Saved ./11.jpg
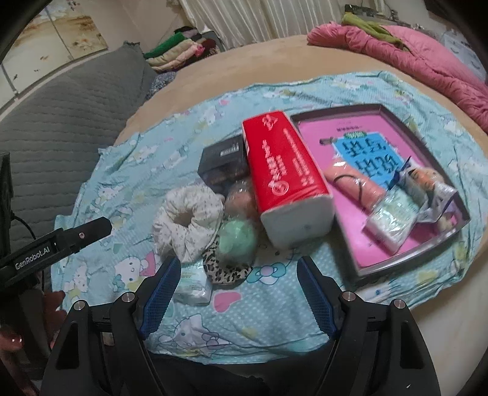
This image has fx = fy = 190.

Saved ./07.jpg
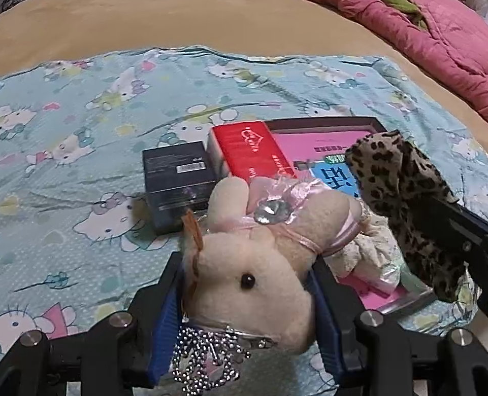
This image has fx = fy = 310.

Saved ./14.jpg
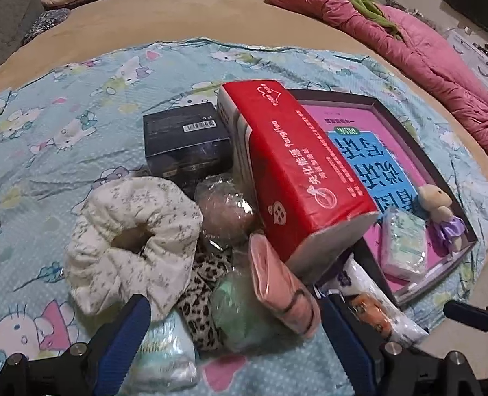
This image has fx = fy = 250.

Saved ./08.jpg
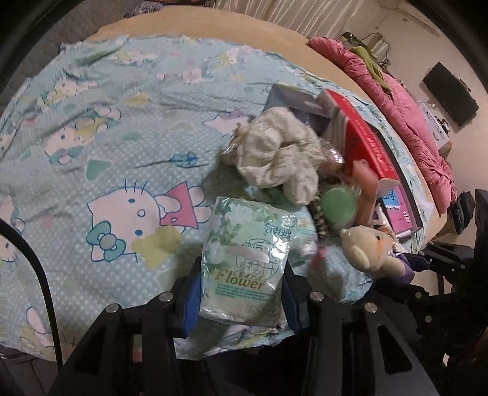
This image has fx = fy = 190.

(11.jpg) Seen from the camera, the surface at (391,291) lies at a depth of 5.8 inches.
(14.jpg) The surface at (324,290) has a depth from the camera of 7.8 inches.
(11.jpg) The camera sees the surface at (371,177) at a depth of 9.1 inches.
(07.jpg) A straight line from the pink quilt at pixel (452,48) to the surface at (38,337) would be 44.3 inches long.
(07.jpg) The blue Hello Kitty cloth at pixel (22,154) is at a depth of 15.1 inches.
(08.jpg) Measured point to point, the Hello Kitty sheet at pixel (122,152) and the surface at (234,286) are 6.8 inches apart.
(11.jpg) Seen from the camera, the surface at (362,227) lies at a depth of 7.8 inches.
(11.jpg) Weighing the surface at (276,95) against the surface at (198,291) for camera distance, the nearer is the surface at (198,291).
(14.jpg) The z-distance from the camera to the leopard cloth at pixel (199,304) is 6.3 inches.
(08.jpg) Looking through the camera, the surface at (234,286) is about 3.8 inches away.
